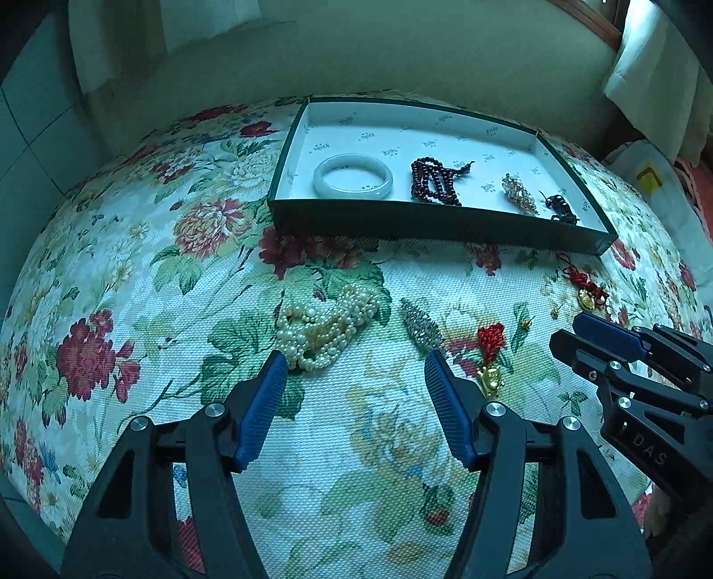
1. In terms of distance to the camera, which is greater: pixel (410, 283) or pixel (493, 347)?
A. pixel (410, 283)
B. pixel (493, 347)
A. pixel (410, 283)
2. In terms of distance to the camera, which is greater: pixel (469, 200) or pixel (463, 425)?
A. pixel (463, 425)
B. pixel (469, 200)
B. pixel (469, 200)
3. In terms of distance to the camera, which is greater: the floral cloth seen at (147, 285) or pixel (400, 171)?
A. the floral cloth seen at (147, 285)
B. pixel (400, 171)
B. pixel (400, 171)
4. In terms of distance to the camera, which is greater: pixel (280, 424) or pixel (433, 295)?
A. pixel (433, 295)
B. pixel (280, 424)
A. pixel (433, 295)
